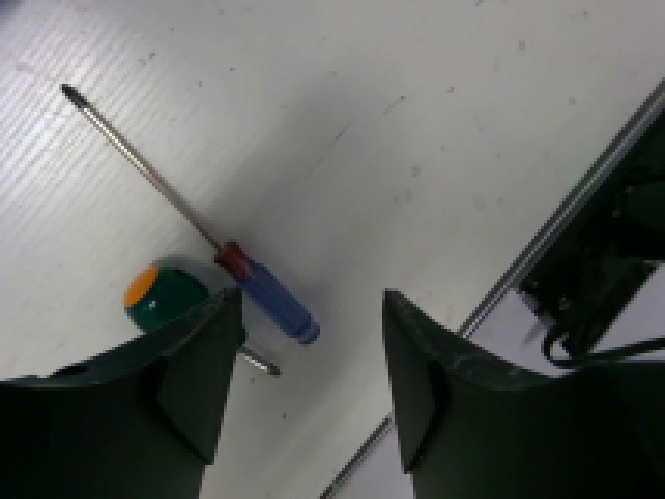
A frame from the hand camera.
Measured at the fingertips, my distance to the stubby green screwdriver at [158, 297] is 0.076 meters.
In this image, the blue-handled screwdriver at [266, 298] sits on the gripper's left.
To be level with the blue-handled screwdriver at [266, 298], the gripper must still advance 0.038 meters.
